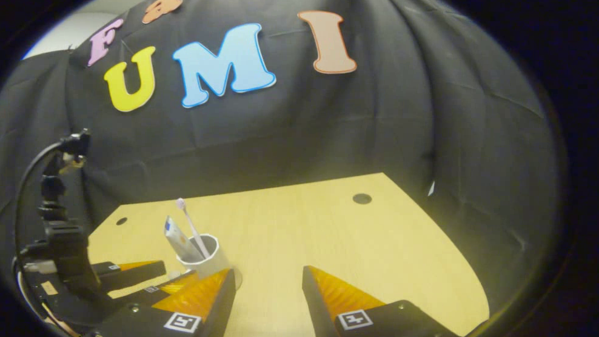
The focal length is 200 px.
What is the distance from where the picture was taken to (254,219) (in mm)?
463

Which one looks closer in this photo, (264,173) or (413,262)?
(413,262)

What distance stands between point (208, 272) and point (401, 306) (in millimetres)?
254

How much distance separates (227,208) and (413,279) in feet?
1.64

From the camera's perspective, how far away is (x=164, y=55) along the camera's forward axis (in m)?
0.48

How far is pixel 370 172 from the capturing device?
2.164ft

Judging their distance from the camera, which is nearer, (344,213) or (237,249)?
(237,249)

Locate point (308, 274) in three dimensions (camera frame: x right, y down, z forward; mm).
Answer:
(10, 92, 130)

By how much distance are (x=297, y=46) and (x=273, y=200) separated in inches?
21.61

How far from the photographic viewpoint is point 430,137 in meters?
0.59

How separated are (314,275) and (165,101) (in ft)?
2.45

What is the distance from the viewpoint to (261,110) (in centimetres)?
58.0

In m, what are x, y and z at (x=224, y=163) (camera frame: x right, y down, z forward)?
(-0.257, -0.024, 0.638)

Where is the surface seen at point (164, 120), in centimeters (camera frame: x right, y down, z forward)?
(-48.0, -21.7, 56.9)

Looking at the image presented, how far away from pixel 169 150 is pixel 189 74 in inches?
12.88

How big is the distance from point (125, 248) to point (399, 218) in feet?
2.32

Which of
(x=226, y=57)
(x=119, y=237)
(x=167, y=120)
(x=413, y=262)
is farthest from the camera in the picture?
(x=167, y=120)

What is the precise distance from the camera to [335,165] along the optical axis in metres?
0.65

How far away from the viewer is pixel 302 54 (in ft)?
1.69

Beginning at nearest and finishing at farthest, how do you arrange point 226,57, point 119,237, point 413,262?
point 413,262
point 119,237
point 226,57

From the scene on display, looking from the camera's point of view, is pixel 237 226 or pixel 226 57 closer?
pixel 237 226

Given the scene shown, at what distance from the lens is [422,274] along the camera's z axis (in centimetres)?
23.9

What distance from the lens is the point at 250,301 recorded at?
236 millimetres
